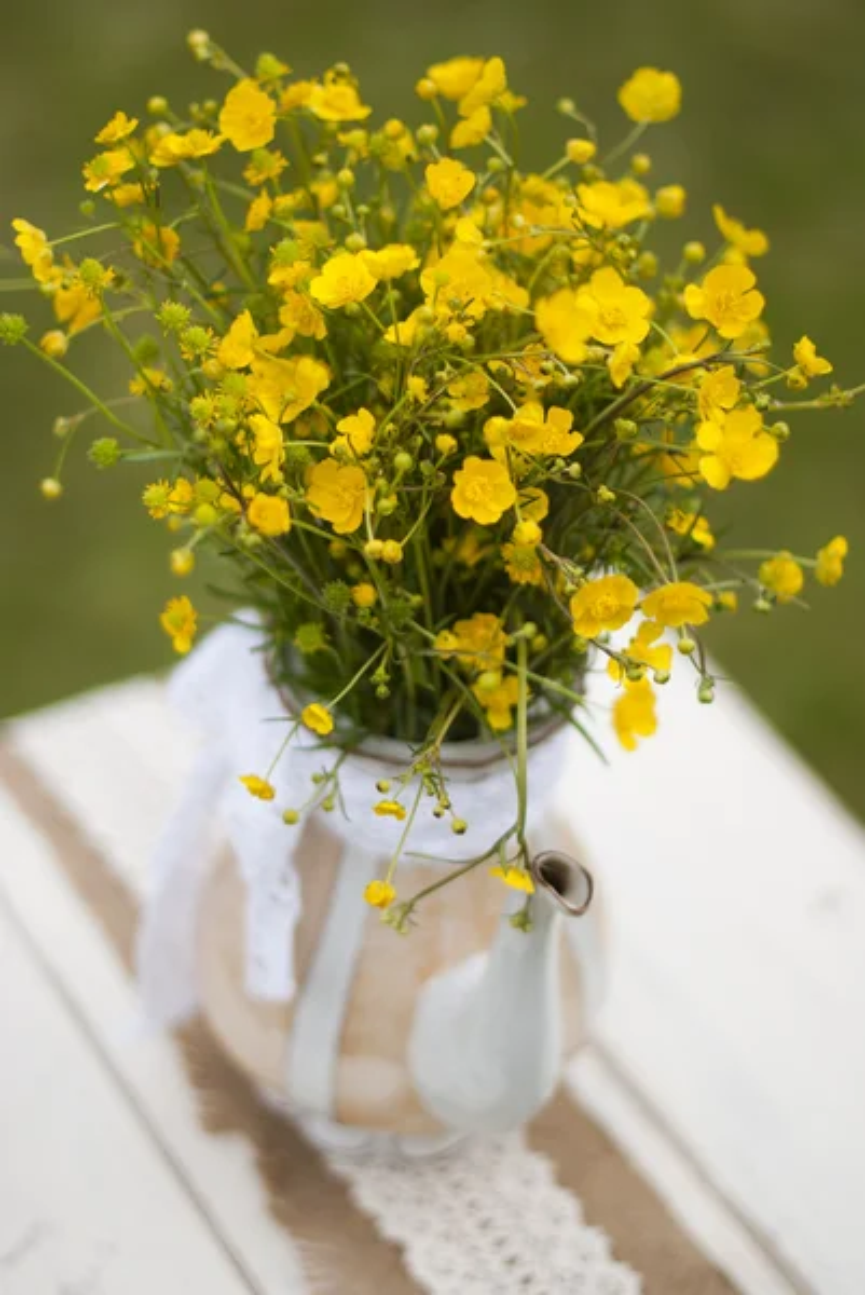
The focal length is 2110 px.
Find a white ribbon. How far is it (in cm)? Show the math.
Pixel: (264, 834)
Edge pixels: (143, 911), (561, 734)
Size in pixels = sqrt((561 - 143)**2 + (911 - 734)**2) = 454 px
True size ~ 14.3 cm
Distance = focal length * true size / size in pixels = 2110 * 14.3 / 454 = 66.5 cm
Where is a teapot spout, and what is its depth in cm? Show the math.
Pixel: (499, 1015)
Edge pixels: (451, 1127), (566, 855)
Size in pixels = sqrt((566 - 451)**2 + (1127 - 855)**2) = 295 px
True size ~ 8.9 cm
Distance = focal length * true size / size in pixels = 2110 * 8.9 / 295 = 63.7 cm
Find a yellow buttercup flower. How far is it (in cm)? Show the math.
Pixel: (736, 450)
Edge pixels: (699, 467), (769, 434)
Size in pixels = sqrt((769 - 699)**2 + (467 - 434)**2) = 77 px
True size ~ 2.0 cm
Distance = focal length * true size / size in pixels = 2110 * 2.0 / 77 = 54.8 cm
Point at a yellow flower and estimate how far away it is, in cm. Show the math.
Pixel: (533, 432)
Edge pixels: (484, 432), (581, 432)
Size in pixels = 581 - 484 = 97 px
True size ~ 2.5 cm
Distance = focal length * true size / size in pixels = 2110 * 2.5 / 97 = 54.4 cm
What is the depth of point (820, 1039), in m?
0.764
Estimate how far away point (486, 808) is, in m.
0.628
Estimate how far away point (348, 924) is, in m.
0.661
